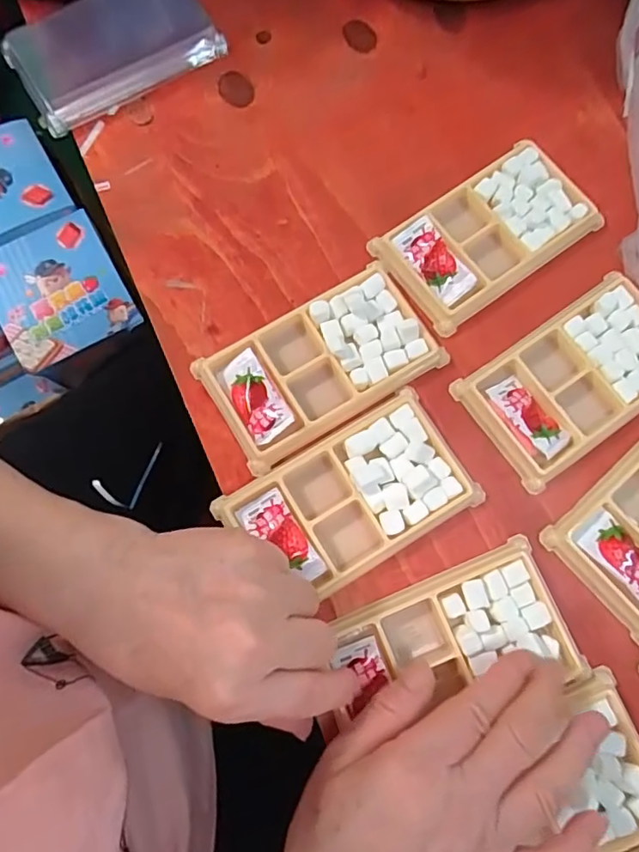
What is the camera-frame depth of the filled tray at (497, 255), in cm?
36.2
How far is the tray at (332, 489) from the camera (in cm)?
32.1
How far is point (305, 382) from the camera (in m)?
0.333
